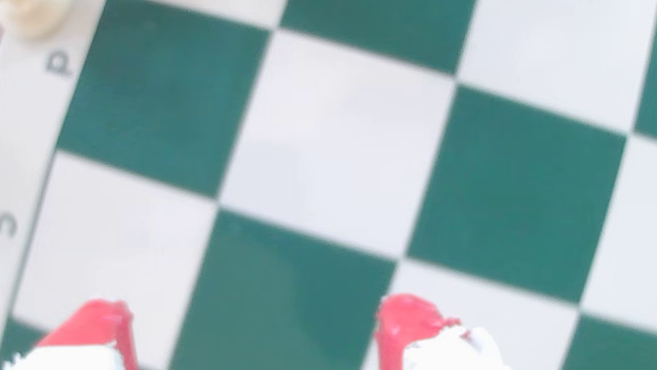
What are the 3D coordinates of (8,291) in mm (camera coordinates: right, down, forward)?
(-67, 23, 165)

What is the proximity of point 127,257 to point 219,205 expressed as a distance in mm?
22

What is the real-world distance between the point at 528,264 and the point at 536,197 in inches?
0.51

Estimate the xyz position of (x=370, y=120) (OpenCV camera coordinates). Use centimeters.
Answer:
(0.8, -1.3, 16.2)

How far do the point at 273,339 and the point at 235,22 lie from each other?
0.064 metres

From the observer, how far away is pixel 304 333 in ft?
0.524

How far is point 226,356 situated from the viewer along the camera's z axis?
0.161 meters

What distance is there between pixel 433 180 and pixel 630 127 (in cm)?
4.2

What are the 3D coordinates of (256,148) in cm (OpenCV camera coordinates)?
(-1.4, -0.7, 16.3)

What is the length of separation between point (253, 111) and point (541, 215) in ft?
0.196

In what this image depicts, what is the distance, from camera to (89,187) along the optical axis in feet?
0.543

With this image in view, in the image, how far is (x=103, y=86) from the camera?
167mm

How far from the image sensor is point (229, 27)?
0.165 meters

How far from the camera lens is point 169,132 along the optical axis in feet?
0.541

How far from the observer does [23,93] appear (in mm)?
168

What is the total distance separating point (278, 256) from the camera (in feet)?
0.529

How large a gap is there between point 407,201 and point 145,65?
0.059 m

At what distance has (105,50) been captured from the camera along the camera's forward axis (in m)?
0.167
